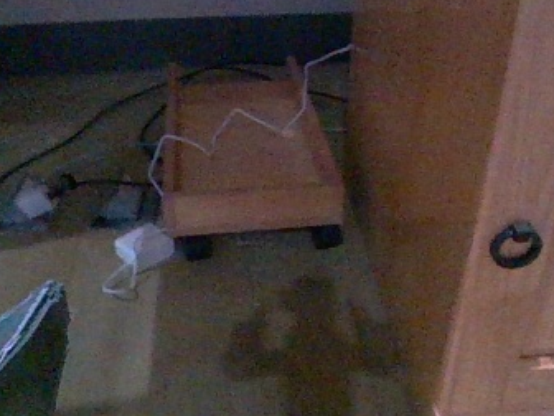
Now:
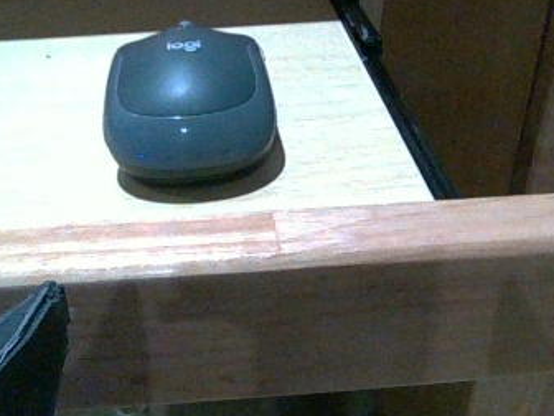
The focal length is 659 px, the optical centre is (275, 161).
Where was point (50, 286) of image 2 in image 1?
on the gripper
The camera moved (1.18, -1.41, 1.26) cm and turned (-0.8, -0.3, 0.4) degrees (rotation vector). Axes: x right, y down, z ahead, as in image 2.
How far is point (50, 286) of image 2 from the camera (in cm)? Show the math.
In image 1: it moves with the camera, so can't triangulate
Depth: about 9.8 cm
